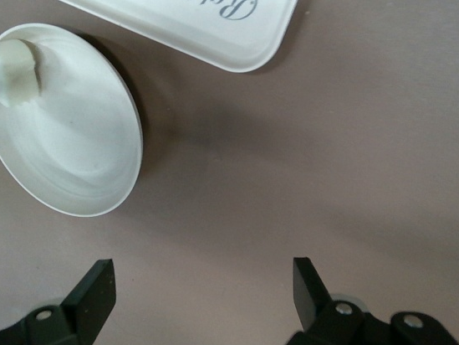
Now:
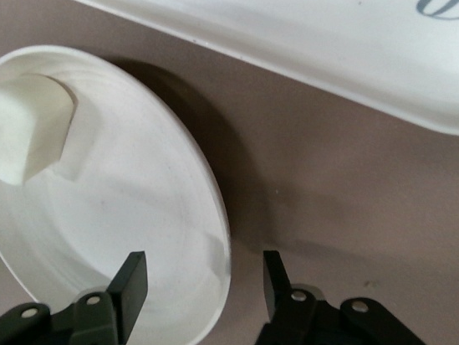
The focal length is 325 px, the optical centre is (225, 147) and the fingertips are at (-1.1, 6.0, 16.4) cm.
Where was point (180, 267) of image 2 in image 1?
[118, 160]
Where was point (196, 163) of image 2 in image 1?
[122, 91]
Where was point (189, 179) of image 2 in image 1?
[121, 104]
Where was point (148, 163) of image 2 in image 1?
[97, 95]
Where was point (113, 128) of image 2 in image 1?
[74, 73]
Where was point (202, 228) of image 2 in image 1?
[129, 133]
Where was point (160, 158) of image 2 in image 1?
[104, 91]
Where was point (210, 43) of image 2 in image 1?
[129, 27]
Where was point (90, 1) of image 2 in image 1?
out of view
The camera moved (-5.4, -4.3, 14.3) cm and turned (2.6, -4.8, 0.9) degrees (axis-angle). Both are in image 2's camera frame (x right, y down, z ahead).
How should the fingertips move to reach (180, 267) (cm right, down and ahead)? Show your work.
In image 1: (118, 160)
Lens distortion: small
With the camera's turn undone = (118, 160) rotated by (-2.6, 4.8, -0.9) degrees = (147, 176)
Disparity in y = 176 − 267 = -91 px
Pixels from centre = 176 − 147 = 29 px
Depth = (focal length × move down − pixels from centre × move ahead) / disparity = (325 × (-4.3) − 29 × 14.3) / (-91) = (-1397.5 − 414.7) / (-91) = -1812.2 / (-91) = 19.9 cm
Right of the camera = (x − centre x) × depth / focal length = (180 − 225) × 19.9 / 325 = -2.8 cm
Down from the camera = (y − centre y) × depth / focal length = (267 − 147) × 19.9 / 325 = 7.3 cm
Offset = (right, down, depth) − fingertips = (-2.8, 7.3, 19.9) − (-1.1, 6.0, 16.4) = (-1.7, 1.3, 3.5) cm
Between the fingers? no
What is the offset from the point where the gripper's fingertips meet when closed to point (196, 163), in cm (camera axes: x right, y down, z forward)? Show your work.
In image 1: (122, 91)
Lens distortion: small
With the camera's turn undone = (122, 91) rotated by (-2.6, 4.8, -0.9) degrees = (151, 109)
Disparity in y = 109 − 163 = -54 px
Pixels from centre = 109 − 147 = -38 px
Depth = (focal length × move down − pixels from centre × move ahead) / disparity = (325 × (-4.3) − (-38) × 14.3) / (-54) = (-1397.5 − (-543.4)) / (-54) = -854.1 / (-54) = 15.8 cm
Right of the camera = (x − centre x) × depth / focal length = (196 − 225) × 15.8 / 325 = -1.4 cm
Down from the camera = (y − centre y) × depth / focal length = (163 − 147) × 15.8 / 325 = 0.8 cm
Offset = (right, down, depth) − fingertips = (-1.4, 0.8, 15.8) − (-1.1, 6.0, 16.4) = (-0.3, -5.2, -0.6) cm
Between the fingers? no
